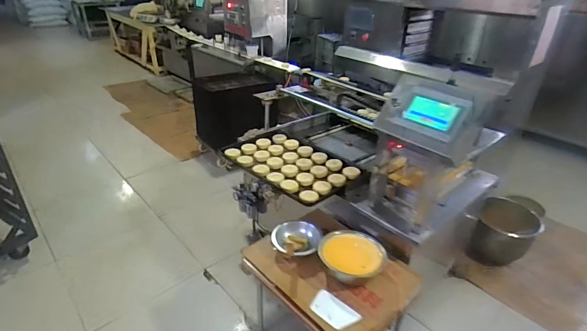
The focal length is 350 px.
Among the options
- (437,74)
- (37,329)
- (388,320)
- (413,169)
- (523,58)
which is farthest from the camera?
(437,74)

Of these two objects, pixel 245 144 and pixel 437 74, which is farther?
pixel 437 74

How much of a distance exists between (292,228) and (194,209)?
1195 millimetres

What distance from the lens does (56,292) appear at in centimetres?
177.4

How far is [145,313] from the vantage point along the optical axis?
1.707 m

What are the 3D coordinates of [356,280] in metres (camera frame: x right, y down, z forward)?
(0.214, 0.390, 1.194)

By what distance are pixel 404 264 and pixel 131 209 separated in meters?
1.857

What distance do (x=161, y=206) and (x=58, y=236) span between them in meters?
0.600

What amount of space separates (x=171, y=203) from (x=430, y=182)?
177.5 cm

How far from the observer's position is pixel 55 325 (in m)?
1.643

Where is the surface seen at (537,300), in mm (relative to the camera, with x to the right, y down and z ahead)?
(1324, 733, 1909)

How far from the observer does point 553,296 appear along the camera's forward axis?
6.229 feet

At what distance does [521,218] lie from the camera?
203.6cm

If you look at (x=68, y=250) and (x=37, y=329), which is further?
(x=68, y=250)

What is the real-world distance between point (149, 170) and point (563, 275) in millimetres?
2787

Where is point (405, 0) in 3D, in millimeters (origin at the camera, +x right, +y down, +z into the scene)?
(760, -1120, 2384)

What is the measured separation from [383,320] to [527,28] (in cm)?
174.1

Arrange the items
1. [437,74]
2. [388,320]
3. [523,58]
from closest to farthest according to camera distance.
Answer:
[388,320] → [523,58] → [437,74]

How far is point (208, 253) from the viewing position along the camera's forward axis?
2.038m

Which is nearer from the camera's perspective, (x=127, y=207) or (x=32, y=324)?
(x=32, y=324)

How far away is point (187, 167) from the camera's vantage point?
9.204 feet

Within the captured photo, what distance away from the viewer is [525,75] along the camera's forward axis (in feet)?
6.944

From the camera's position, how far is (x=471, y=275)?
1.892m
